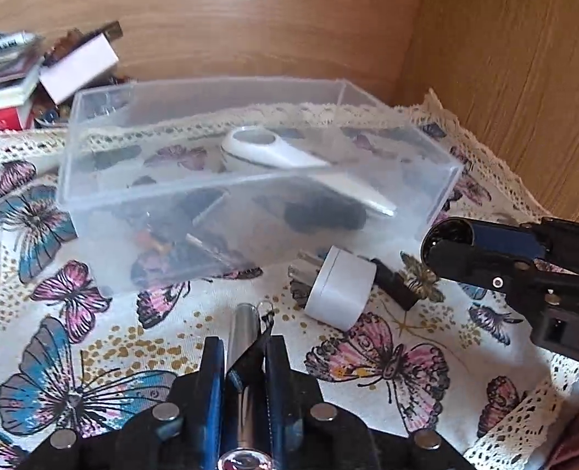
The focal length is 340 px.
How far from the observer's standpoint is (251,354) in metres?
0.107

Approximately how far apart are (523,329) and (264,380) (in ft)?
0.763

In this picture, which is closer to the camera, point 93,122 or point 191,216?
point 191,216

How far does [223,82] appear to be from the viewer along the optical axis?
26.7cm

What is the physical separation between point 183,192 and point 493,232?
16.3 cm

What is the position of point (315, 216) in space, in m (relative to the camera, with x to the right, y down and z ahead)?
(0.015, -0.011, 0.196)

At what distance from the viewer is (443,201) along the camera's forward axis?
250 mm

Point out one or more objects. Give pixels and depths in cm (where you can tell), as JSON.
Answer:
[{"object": "white plug adapter", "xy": [337, 292], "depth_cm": 16.9}, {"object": "clear plastic box", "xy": [246, 171]}, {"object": "slim silver flashlight", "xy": [244, 341]}]

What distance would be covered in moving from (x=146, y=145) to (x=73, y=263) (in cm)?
15.6

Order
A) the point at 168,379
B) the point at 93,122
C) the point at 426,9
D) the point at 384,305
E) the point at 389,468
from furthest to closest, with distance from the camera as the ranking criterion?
the point at 426,9
the point at 93,122
the point at 384,305
the point at 168,379
the point at 389,468

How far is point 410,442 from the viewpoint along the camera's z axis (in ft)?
0.214

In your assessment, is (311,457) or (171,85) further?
(171,85)

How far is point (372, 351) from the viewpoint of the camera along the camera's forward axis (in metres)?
0.183

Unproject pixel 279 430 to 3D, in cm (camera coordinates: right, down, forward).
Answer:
(-0.1, 4.6, 7.0)

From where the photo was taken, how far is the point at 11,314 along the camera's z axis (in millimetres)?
141

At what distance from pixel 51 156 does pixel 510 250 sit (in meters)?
0.339

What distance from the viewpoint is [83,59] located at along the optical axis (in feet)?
0.755

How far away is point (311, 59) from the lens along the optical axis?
16.55 inches
